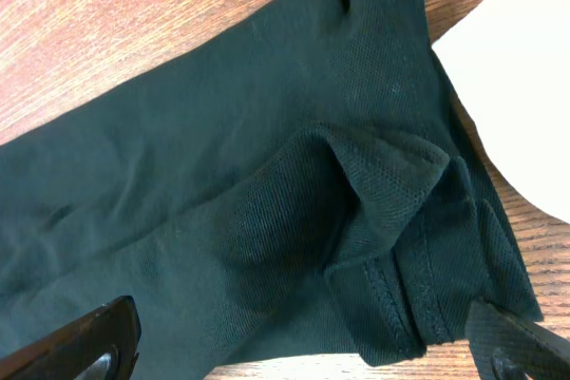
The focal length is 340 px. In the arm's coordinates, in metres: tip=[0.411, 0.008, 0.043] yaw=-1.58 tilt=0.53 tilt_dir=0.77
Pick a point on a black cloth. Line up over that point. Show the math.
Black cloth: pixel (258, 193)
Where the gripper would land: (343, 281)
Error right in the picture ≈ -0.028 m
Error up in the picture ≈ 0.032 m
Picture right, in the arm's axes = (cos(yaw), sin(yaw)) = (cos(-1.58), sin(-1.58)) = (-0.009, -1.000)
Picture up, in the arm's axes = (-sin(yaw), cos(yaw)) = (1.000, -0.009)
Move = error right × picture right + error up × picture up = -0.028 × (-0.009, -1.000) + 0.032 × (1.000, -0.009) = (0.032, 0.028) m
Goal = tip + move = (0.411, 0.008) + (0.032, 0.028) = (0.443, 0.036) m
Length of the move = √(0.032² + 0.028²) = 0.043 m
Lined up already (within 0.02 m)? 0.043 ≥ 0.02, so no
